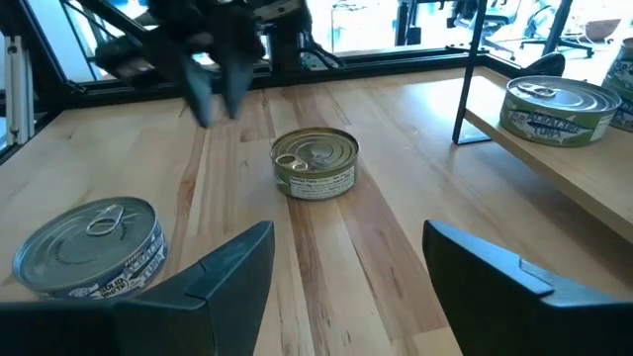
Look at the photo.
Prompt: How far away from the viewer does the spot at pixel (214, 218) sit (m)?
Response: 0.28 m.

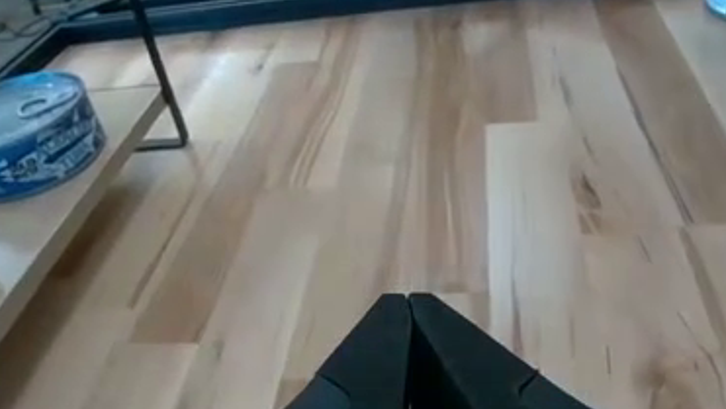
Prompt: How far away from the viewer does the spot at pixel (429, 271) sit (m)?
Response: 0.31 m.

